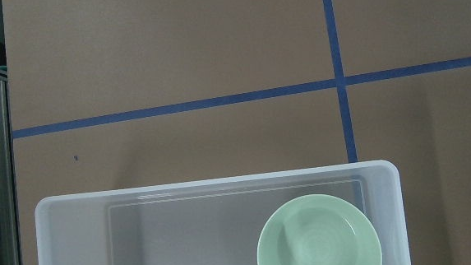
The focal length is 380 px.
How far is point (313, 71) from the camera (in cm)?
43.2
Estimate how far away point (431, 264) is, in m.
0.402
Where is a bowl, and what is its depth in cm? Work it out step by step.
Position in the image: (318, 245)
Edges: (257, 257), (381, 257)
Span in the image = 381 - 257 = 124 px
True span ≈ 12.4 cm
Distance from the camera = focal length × true span / span in the image = 380 × 12.4 / 124 = 38.0 cm
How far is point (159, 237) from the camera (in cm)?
43.2
